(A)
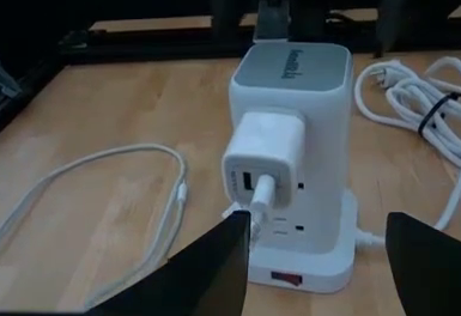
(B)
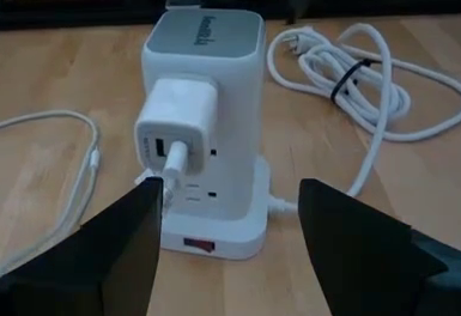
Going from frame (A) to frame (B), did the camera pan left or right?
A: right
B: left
A
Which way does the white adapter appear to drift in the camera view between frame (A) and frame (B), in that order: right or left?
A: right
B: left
B
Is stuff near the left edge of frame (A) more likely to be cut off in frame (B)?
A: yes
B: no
A
